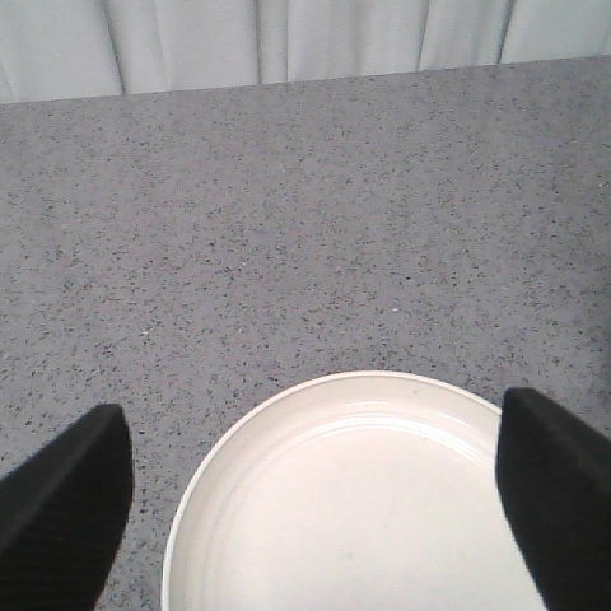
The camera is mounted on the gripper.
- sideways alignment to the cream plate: Right by 20 millimeters.
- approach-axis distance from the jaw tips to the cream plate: 154 millimeters.
